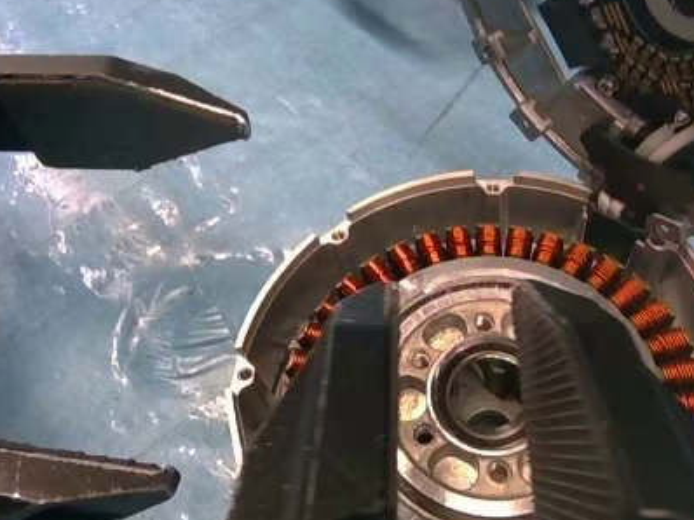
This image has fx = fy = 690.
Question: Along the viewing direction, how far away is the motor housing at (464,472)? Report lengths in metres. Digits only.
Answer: 0.122

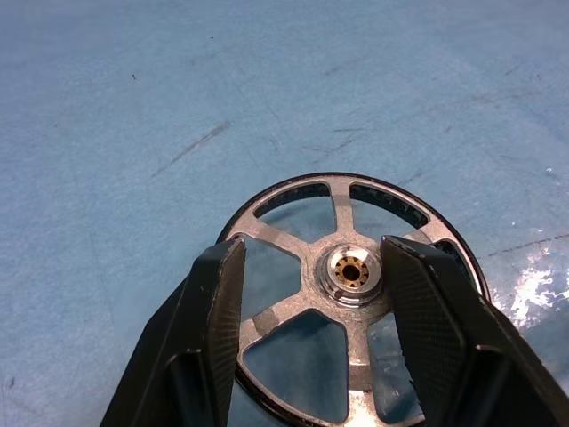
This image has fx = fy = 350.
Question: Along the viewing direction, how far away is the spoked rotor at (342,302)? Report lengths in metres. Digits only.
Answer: 0.099

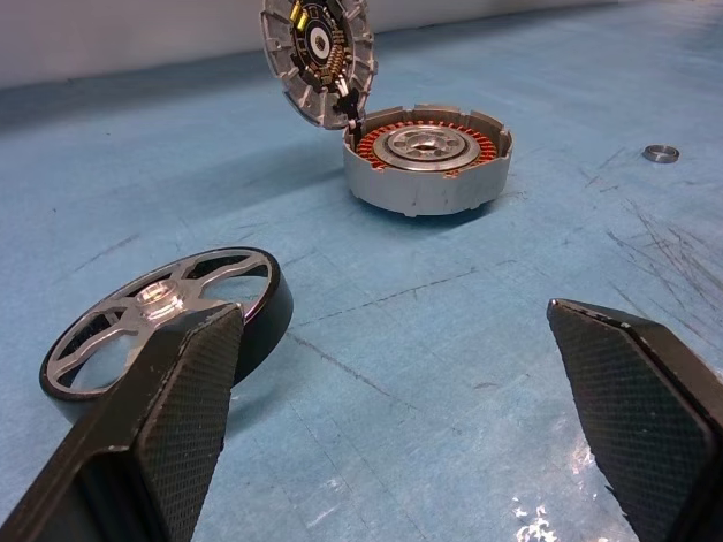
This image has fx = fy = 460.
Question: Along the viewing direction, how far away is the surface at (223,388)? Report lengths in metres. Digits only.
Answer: 0.094

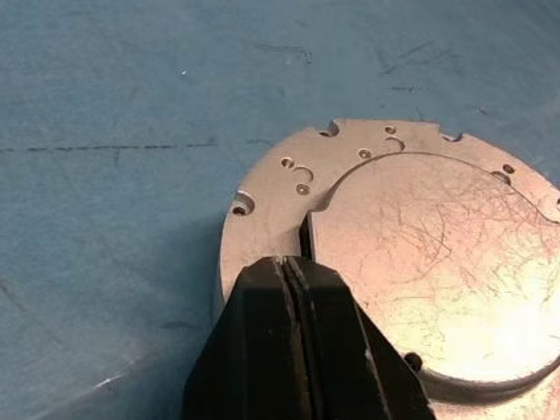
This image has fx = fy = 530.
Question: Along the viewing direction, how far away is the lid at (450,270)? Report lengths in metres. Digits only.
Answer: 0.111

